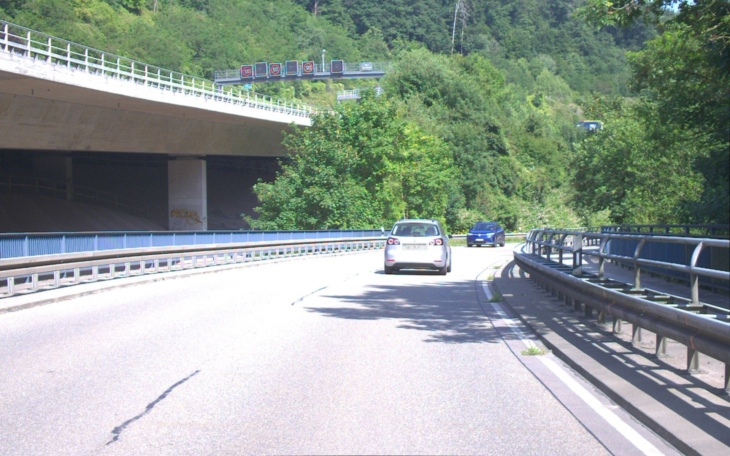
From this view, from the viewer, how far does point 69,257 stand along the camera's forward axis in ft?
77.6

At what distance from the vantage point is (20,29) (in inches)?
1793

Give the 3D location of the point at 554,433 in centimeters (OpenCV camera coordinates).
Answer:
(138, 150, 934)

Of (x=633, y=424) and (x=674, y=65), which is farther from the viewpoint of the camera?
(x=674, y=65)

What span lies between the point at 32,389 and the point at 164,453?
322 cm

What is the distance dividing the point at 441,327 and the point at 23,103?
137 ft

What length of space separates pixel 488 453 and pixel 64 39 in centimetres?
4432

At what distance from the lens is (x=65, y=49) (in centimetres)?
5029

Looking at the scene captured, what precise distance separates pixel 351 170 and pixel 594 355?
54.7 metres

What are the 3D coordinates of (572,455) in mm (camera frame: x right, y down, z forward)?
(1398, 1537, 8697)

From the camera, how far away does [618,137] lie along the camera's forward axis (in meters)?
46.9

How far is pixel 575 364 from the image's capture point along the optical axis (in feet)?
44.2

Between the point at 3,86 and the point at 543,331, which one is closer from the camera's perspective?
the point at 543,331

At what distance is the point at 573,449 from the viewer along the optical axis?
8795mm

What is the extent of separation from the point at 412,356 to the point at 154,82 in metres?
55.0

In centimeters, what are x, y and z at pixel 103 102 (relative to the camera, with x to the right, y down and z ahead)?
(-1290, -602, 6494)

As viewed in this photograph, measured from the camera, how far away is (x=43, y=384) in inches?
446

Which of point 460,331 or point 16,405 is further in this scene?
point 460,331

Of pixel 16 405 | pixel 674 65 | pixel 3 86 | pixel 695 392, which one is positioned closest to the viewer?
pixel 16 405

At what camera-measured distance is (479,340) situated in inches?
659

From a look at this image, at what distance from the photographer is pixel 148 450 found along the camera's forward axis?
842 cm

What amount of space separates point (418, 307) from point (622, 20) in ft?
35.8

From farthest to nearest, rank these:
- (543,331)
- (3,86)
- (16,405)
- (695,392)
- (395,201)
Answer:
(395,201) → (3,86) → (543,331) → (695,392) → (16,405)
